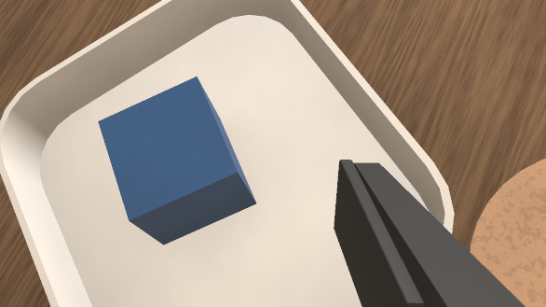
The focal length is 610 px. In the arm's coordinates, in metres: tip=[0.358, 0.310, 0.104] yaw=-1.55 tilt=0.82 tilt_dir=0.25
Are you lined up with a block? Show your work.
Block: at (174, 163)
Going straight down, the gripper lands at: (266, 297)
Error right in the image ≈ -0.025 m
Error up in the image ≈ 0.042 m
Image right, in the arm's axes = (cos(yaw), sin(yaw)) = (cos(-1.55), sin(-1.55)) = (0.021, -1.000)
Image up, in the arm's axes = (-sin(yaw), cos(yaw)) = (1.000, 0.021)
Move = error right × image right + error up × image up = -0.025 × (0.021, -1.000) + 0.042 × (1.000, 0.021) = (0.041, 0.026) m
New position = tip + move = (0.358, 0.310) + (0.041, 0.026) = (0.399, 0.336) m
Distance to move = √(0.041² + 0.026²) = 0.049 m
Lined up (within 0.02 m)? 0.049 ≥ 0.02, so no
